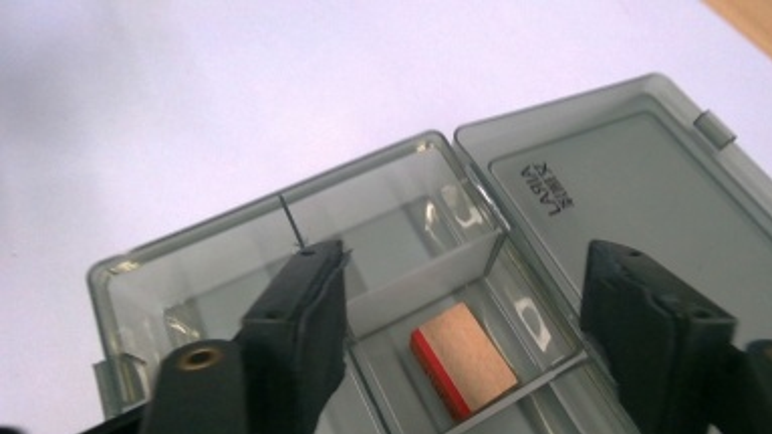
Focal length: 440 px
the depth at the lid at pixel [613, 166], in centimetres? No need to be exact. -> 21 centimetres.
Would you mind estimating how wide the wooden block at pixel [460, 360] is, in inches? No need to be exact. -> 1 inch.
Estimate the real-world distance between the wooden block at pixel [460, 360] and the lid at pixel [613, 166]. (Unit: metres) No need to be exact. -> 0.12 metres.
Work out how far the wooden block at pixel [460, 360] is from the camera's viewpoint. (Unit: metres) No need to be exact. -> 0.15 metres.
